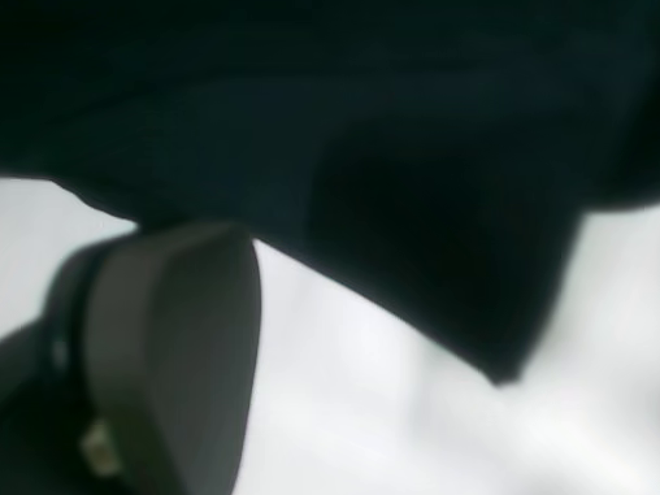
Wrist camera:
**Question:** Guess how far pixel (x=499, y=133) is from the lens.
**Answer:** around 0.182 m

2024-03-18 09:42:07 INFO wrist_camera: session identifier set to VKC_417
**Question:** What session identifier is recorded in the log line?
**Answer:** VKC_417

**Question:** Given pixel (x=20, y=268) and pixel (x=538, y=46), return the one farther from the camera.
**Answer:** pixel (x=20, y=268)

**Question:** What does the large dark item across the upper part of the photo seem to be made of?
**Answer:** Fabric

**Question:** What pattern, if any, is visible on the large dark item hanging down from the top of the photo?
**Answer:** None; it appears plain

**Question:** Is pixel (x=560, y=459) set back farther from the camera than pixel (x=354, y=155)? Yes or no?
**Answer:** no

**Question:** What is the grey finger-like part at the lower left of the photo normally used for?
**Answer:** Gripping objects

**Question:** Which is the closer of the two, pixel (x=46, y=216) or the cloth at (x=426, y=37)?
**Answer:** the cloth at (x=426, y=37)

